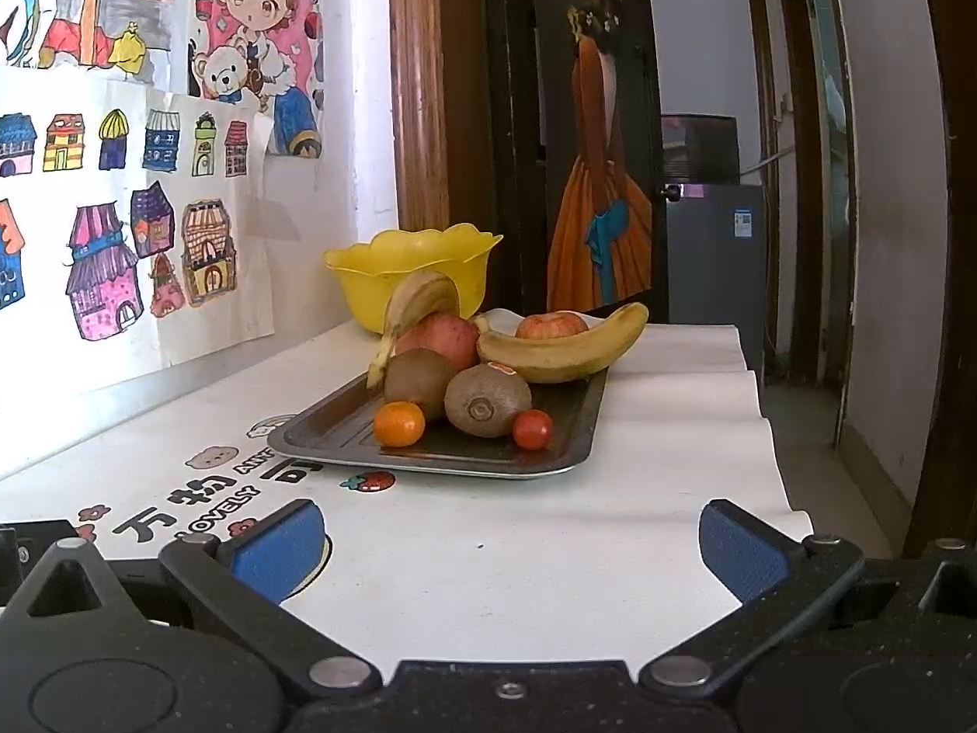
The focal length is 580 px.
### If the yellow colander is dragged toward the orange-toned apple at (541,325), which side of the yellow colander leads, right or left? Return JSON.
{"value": "right"}

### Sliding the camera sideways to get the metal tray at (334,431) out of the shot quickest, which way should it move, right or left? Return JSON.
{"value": "right"}

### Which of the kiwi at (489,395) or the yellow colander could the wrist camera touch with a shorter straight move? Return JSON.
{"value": "the kiwi"}

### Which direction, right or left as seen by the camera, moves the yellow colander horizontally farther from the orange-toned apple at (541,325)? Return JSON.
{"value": "left"}

